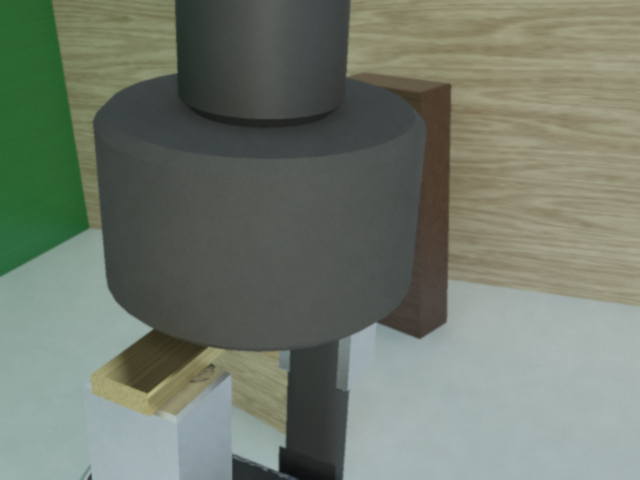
**Question:** Need to know if pixel column 127, row 171 is further from the camera than pixel column 416, row 397.
**Answer:** Nope.

**Question:** Is pixel column 97, row 246 at a shallower depth than pixel column 364, row 91?
**Answer:** Nope.

**Question:** I'm checking: pixel column 90, row 175 further than 1400 millimeters from the camera?
**Answer:** Yep.

**Question:** Where along the depth axis is pixel column 333, row 270, counting from the camera?
**Answer:** Roughly 179 millimeters.

**Question:** Pixel column 217, row 336: less than 90 millimeters from camera?
**Answer:** Nope.

**Question:** Report the point-to-point distance between pixel column 127, row 171 and pixel column 416, row 397.
**Answer:** Roughly 1996 millimeters.

